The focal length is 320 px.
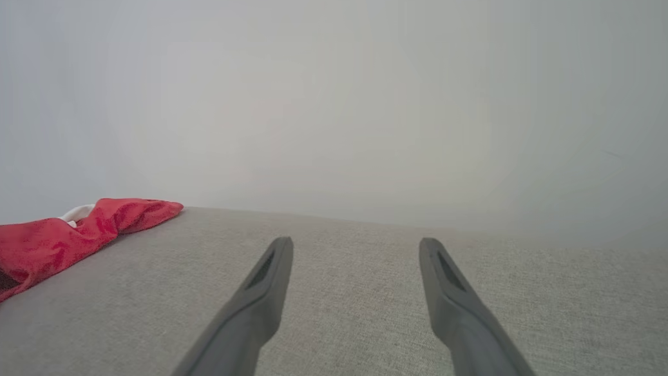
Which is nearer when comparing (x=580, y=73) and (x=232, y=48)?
(x=580, y=73)

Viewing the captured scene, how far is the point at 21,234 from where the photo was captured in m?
0.349

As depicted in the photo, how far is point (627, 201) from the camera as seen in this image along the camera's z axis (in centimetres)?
33.9

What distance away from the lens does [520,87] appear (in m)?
0.354

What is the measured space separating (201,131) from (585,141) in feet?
1.951

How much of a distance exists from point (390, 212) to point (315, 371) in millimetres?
353

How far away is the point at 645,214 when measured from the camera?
0.334m

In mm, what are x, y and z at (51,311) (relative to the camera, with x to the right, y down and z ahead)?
(-255, 111, 286)

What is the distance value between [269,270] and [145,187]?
2.577 ft

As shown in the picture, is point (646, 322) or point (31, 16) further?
point (31, 16)

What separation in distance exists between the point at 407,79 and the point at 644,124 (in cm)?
25.9

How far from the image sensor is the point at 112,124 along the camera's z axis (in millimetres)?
722

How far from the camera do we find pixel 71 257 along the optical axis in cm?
37.2

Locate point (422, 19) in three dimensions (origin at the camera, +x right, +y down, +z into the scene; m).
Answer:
(0.102, -0.193, 0.376)

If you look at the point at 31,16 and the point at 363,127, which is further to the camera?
the point at 31,16

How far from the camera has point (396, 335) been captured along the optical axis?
174 mm

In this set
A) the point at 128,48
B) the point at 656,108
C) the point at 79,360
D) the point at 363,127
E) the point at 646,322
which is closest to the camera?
the point at 646,322

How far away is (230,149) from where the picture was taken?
0.601 metres

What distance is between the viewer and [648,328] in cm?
14.2

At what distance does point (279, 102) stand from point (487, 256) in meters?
0.392

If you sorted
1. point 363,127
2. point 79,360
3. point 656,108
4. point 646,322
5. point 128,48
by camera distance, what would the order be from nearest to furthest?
1. point 646,322
2. point 79,360
3. point 656,108
4. point 363,127
5. point 128,48

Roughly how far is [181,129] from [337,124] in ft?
1.093

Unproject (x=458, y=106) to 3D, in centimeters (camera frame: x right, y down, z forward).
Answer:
(15.4, -10.1, 39.3)
